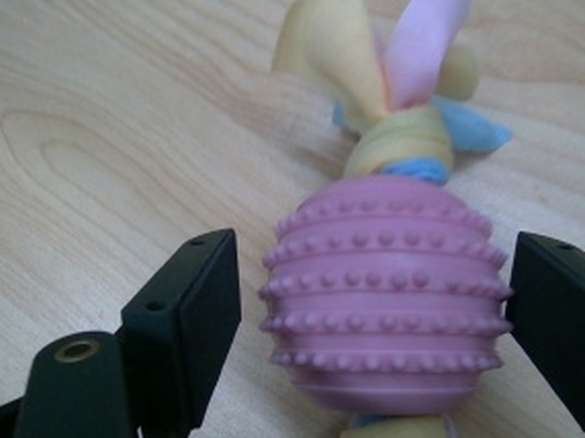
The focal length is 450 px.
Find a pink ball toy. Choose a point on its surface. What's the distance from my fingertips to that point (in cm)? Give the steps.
Where the fingertips would meet: pixel (371, 271), depth ≈ 11.2 cm
Pink ball toy: pixel (383, 291), depth ≈ 7.1 cm
Forward = object depth − fingertip depth = 7.1 − 11.2 = -4.1 cm
Right of the fingertips ≈ -0.1 cm
Down from the fingertips ≈ 0.1 cm
Straight-line distance = √(forward² + right² + down²) = √((-4.1)² + (-0.1)² + 0.1²) = 4.1 cm
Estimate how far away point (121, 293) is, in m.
0.139
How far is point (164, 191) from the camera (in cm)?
14.7
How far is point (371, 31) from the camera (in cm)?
10.7
